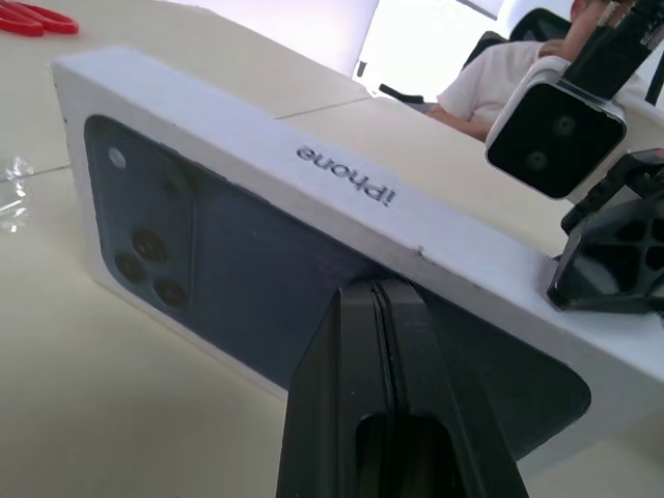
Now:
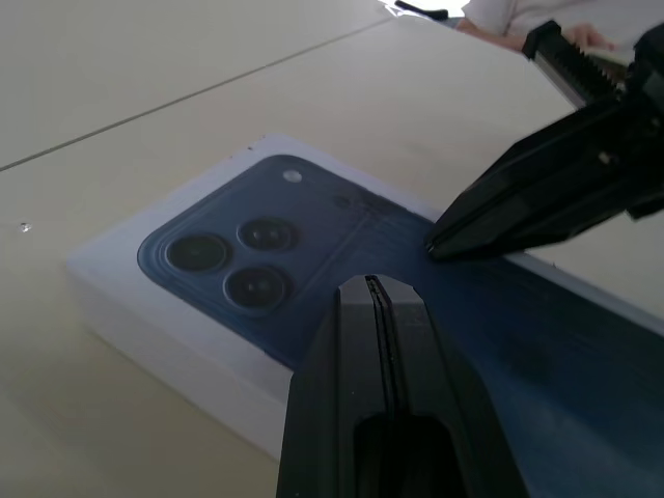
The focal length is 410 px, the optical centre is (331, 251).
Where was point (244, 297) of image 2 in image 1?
moved
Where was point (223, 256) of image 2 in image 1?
moved
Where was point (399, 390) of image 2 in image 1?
on the gripper
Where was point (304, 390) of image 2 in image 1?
on the gripper
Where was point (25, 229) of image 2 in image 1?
hidden
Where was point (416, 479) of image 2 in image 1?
on the gripper
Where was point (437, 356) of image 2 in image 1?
on the gripper
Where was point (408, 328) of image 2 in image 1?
on the gripper
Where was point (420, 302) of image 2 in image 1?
on the gripper
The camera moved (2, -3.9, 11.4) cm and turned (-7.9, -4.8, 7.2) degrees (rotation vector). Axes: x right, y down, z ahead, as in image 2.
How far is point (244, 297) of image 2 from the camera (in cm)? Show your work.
Match in image 1: it moved, so can't triangulate
Estimated depth ≈ 11.0 cm
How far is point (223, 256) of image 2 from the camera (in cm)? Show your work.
Match in image 1: it moved, so can't triangulate
Estimated depth ≈ 12.0 cm
